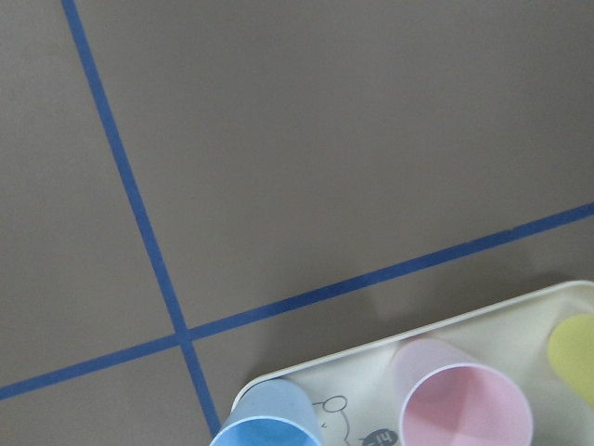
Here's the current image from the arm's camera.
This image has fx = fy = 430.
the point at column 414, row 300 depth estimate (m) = 0.335
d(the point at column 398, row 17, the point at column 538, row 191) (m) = 0.171
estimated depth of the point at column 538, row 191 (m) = 0.329
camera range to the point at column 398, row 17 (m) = 0.328
